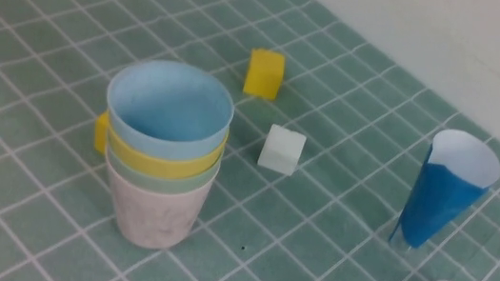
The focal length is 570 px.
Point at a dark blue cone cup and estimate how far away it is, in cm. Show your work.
Pixel: (460, 169)
Opposite edges: (430, 236), (475, 138)
Span in the image = √((475 − 430)² + (236 − 138)²) = 108 px
True span ≈ 8.9 cm
Distance from the camera = focal length × true span / span in the image = 570 × 8.9 / 108 = 47.0 cm
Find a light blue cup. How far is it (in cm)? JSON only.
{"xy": [170, 110], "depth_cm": 39.6}
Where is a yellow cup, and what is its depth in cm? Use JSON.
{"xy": [157, 168], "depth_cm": 36.2}
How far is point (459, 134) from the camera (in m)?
0.443
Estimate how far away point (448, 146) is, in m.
0.440
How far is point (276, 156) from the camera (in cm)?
52.6
